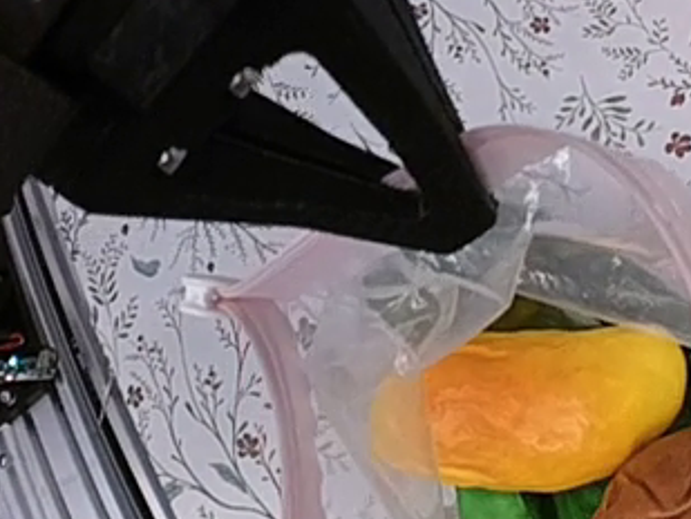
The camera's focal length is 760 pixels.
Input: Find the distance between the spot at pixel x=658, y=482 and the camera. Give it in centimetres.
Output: 22.2 cm
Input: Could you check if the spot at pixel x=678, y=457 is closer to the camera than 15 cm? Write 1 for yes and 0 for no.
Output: 0
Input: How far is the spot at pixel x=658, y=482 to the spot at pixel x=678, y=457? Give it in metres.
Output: 0.010 m
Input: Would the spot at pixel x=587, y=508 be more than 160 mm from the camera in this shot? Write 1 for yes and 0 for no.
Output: 1
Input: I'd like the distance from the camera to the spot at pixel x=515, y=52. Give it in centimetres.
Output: 47.5 cm
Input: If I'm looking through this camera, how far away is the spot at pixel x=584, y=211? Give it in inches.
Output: 5.6 in
